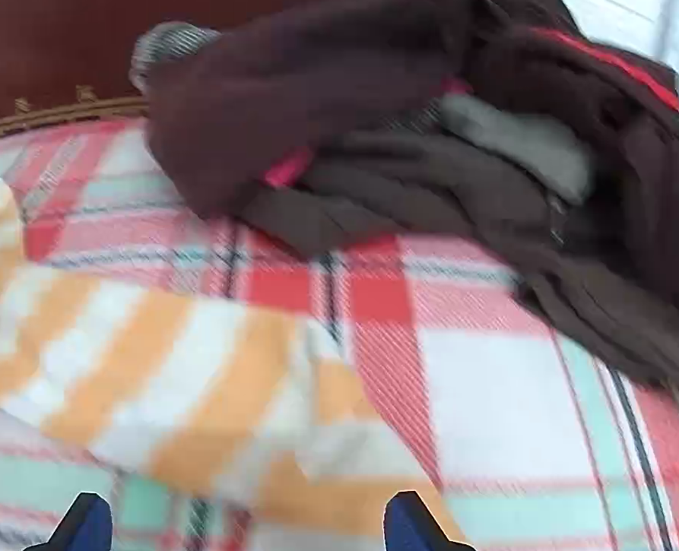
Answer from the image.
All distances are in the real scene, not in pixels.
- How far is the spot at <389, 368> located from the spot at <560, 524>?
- I get 10 centimetres.
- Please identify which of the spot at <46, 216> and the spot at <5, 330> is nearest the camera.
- The spot at <5, 330>, I think.
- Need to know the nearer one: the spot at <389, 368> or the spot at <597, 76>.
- The nearer one is the spot at <389, 368>.
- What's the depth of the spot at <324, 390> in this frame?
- That's 18 centimetres.
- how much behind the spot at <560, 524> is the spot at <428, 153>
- Something like 10 centimetres.
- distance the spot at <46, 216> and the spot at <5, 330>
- About 10 centimetres, straight-line.
